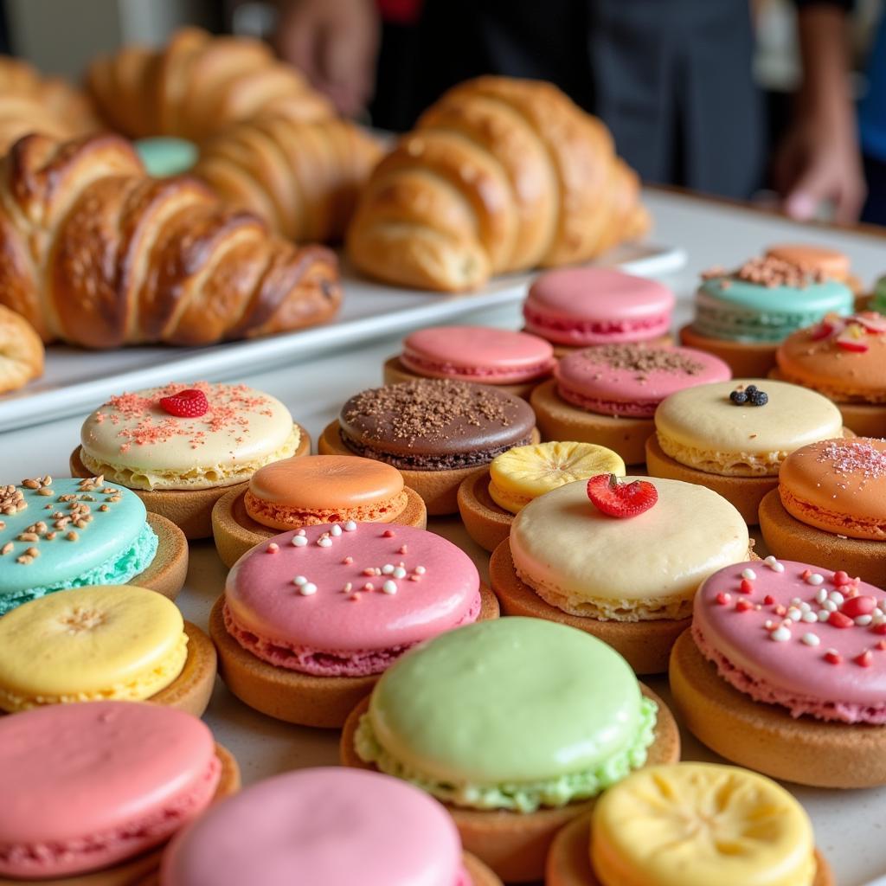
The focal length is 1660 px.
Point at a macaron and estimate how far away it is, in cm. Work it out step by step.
Position in the image: (337, 615)
Edges: (220, 660), (472, 561)
Apparent span = √((472 − 220)² + (660 − 561)²) = 271 px
Physical span ≈ 5.5 cm
Distance from the camera = focal length × physical span ÷ apparent span = 1660 × 5.5 ÷ 271 = 33.7 cm
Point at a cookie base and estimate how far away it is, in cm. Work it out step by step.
Position in the image: (294, 683)
Edges: (225, 683), (496, 617)
Apparent span = √((496 − 225)² + (683 − 617)²) = 279 px
Physical span ≈ 5.6 cm
Distance from the camera = focal length × physical span ÷ apparent span = 1660 × 5.6 ÷ 279 = 33.3 cm
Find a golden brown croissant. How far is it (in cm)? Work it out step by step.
Position in the image: (493, 189)
Edges: (349, 226), (619, 159)
Apparent span = √((619 − 349)² + (226 − 159)²) = 278 px
Physical span ≈ 9.5 cm
Distance from the camera = focal length × physical span ÷ apparent span = 1660 × 9.5 ÷ 278 = 56.7 cm
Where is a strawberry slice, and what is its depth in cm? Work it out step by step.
Position in the image: (621, 495)
Edges: (587, 491), (657, 501)
Apparent span = √((657 − 587)² + (501 − 491)²) = 71 px
Physical span ≈ 1.5 cm
Distance from the camera = focal length × physical span ÷ apparent span = 1660 × 1.5 ÷ 71 = 35.1 cm
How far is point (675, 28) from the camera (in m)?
0.74
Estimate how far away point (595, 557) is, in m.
0.35
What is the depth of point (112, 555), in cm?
35.7
